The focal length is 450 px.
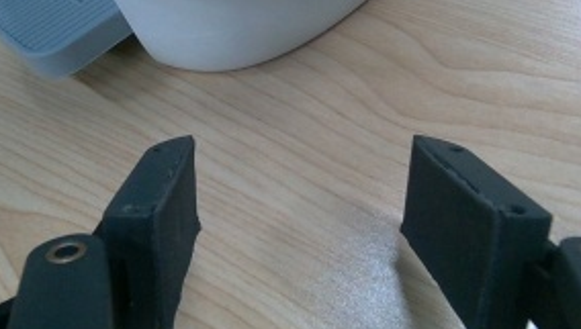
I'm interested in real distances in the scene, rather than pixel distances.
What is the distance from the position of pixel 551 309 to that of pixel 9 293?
0.13 metres

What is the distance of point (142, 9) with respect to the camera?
131mm

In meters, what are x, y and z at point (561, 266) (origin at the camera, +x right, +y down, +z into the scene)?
(0.039, 0.015, 0.066)

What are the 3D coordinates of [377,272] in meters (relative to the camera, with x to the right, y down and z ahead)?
(0.022, 0.027, 0.116)

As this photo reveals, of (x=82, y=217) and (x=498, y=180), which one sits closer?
(x=498, y=180)

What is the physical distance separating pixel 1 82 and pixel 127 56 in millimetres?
56

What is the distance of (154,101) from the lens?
0.518ft

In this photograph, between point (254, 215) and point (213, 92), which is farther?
point (213, 92)

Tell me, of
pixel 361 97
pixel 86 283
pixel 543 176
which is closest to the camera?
pixel 86 283

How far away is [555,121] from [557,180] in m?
0.02

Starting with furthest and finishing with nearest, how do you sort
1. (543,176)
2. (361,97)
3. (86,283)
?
(361,97) → (543,176) → (86,283)

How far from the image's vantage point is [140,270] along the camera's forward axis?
70 mm

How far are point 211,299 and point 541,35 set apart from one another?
0.13 metres

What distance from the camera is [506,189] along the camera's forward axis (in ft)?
0.25

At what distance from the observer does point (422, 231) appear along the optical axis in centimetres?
9.5

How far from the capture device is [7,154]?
153 mm

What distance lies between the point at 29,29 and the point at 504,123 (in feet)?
0.51

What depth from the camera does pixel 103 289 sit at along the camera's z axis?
5.9 cm

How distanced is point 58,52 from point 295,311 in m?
0.10

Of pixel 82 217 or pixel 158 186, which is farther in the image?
pixel 82 217

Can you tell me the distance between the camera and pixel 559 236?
11.6 cm

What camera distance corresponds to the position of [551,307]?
68mm

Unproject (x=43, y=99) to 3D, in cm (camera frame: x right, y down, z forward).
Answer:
(-9.6, -2.6, 16.6)
